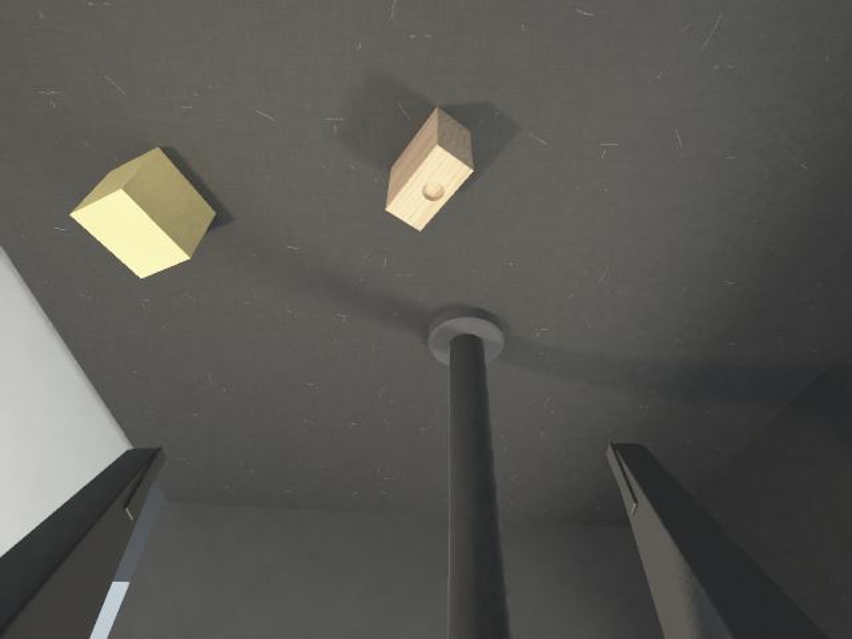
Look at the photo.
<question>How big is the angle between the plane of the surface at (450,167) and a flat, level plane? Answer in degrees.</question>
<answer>0</answer>
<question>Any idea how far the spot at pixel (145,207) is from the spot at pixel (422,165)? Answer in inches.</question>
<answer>9.0</answer>
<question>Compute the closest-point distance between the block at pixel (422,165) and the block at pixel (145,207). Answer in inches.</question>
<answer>7.1</answer>
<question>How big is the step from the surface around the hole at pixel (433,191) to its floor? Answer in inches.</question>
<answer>0.2</answer>
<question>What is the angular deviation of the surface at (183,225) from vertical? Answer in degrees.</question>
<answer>0</answer>
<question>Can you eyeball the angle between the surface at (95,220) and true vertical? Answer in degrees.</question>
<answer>90</answer>
